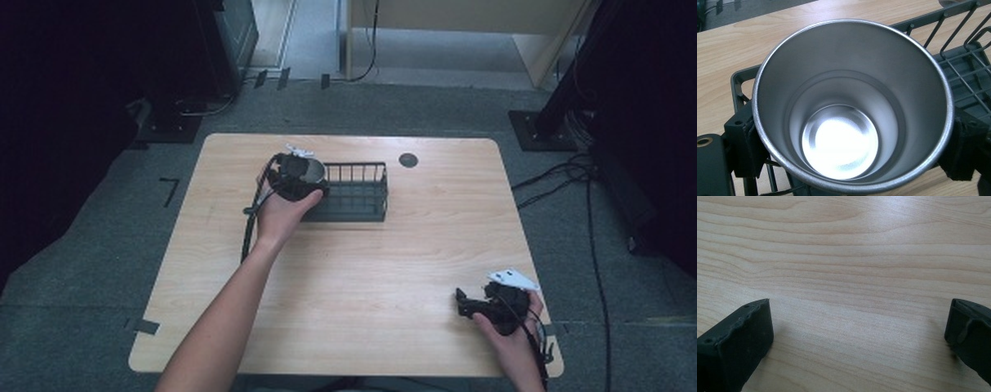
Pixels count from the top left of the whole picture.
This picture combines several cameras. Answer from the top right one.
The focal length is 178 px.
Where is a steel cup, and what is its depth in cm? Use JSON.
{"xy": [849, 107], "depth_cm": 13.2}
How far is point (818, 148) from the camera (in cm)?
12.3
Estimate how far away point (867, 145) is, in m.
0.12
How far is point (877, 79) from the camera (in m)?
0.10
